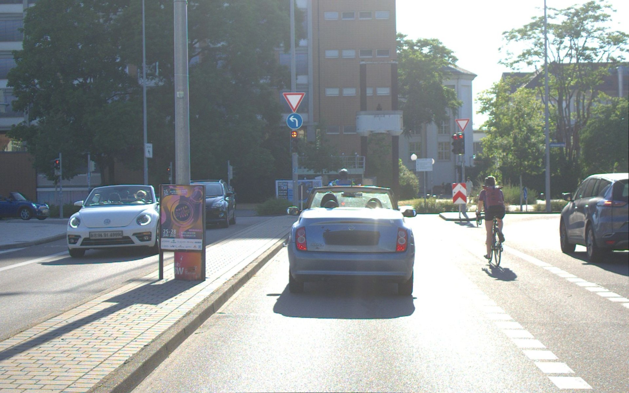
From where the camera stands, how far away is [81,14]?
78560 millimetres

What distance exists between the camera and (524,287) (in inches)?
631

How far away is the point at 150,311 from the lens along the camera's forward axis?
11.5 meters

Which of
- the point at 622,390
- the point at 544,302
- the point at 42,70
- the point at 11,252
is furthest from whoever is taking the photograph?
the point at 42,70

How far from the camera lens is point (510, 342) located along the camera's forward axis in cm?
1052

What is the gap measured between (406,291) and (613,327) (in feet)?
12.4

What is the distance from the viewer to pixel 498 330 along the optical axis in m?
11.4

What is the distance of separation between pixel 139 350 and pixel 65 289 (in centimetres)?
643

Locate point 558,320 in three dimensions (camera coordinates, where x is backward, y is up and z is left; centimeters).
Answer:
(-1237, -140, -271)

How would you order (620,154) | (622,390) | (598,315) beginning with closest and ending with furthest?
1. (622,390)
2. (598,315)
3. (620,154)

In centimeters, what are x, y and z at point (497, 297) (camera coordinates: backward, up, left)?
(-1460, -136, -241)

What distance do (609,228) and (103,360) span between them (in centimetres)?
1374

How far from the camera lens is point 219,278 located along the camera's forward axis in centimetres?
1520

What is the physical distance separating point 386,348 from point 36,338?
10.2 feet

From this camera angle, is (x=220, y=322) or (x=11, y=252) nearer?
(x=220, y=322)

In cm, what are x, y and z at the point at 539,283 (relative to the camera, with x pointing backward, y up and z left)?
(-1656, -133, -335)

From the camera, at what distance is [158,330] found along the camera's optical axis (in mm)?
10197

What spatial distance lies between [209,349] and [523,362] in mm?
2703

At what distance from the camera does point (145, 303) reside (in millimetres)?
12123

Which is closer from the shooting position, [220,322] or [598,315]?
[220,322]

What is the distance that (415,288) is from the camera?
14239 millimetres

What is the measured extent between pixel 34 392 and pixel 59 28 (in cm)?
7522
